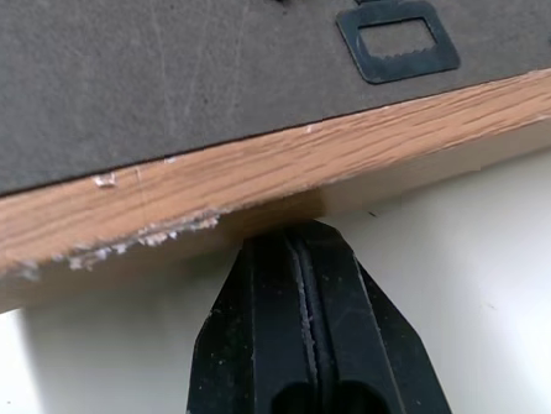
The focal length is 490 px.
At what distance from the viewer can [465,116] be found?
0.09 metres

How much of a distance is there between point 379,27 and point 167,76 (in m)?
0.04

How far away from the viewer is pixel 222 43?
8.3 centimetres

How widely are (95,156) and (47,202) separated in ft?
0.03

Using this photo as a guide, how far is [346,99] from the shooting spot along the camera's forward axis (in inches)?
3.35

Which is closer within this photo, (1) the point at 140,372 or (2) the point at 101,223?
(2) the point at 101,223

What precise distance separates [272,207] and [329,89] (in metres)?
0.03

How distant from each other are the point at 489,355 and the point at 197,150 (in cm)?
8.4

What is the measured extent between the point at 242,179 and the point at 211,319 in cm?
2.0

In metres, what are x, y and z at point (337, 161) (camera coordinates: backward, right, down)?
(-0.074, 0.009, -0.007)

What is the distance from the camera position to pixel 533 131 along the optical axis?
94 mm

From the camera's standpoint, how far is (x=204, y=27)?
0.272 feet

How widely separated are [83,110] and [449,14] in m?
0.08

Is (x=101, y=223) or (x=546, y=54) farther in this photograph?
(x=546, y=54)

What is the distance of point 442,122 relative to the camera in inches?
3.27

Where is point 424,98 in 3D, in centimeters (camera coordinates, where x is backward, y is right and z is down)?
(-8.4, 2.5, -1.9)

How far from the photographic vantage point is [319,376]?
0.06 metres

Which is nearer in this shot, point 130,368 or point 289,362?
point 289,362

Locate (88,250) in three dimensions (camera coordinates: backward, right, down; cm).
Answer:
(-6.1, -2.4, 0.6)

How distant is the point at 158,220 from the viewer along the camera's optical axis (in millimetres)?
64

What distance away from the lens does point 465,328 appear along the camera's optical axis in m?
0.12
